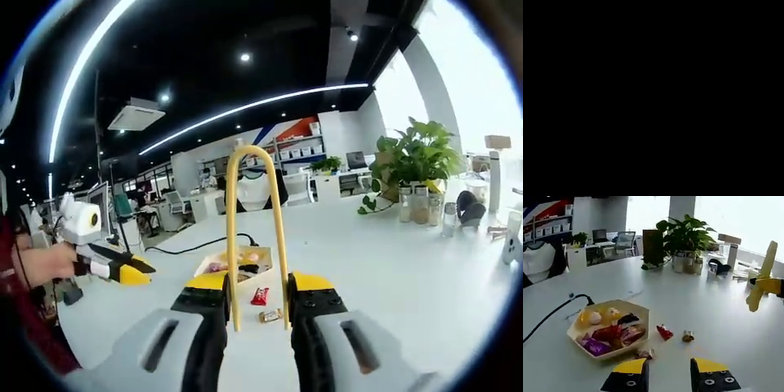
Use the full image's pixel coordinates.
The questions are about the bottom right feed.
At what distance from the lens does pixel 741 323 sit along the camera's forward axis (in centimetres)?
35.2

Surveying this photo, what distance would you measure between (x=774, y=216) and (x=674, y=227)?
6.376ft

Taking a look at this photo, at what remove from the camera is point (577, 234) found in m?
2.497

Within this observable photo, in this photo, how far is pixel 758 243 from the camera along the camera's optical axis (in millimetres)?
1615

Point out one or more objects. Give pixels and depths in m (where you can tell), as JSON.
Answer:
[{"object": "black cable", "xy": [527, 336]}, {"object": "red candy", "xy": [664, 333], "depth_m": 0.312}, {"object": "small gold-wrapped candy", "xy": [688, 336], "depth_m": 0.297}, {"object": "potted plant", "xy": [683, 241], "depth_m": 0.749}]

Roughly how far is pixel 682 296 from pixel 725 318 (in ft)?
0.622

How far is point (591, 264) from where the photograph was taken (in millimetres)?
3371

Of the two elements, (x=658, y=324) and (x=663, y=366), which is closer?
(x=663, y=366)

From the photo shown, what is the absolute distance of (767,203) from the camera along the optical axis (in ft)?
3.975

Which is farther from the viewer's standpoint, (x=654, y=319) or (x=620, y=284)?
(x=620, y=284)

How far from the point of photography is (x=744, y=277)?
2.585 ft

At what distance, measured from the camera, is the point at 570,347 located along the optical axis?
26.2cm

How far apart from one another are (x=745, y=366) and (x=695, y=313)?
0.741 feet

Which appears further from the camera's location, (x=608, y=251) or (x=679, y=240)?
(x=608, y=251)

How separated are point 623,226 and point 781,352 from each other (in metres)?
4.461

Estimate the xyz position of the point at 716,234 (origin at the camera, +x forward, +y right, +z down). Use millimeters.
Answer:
(2069, 1081, -1064)

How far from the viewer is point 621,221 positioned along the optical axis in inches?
151.44

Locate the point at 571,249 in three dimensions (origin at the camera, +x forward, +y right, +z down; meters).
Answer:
(2.274, -1.643, -0.887)
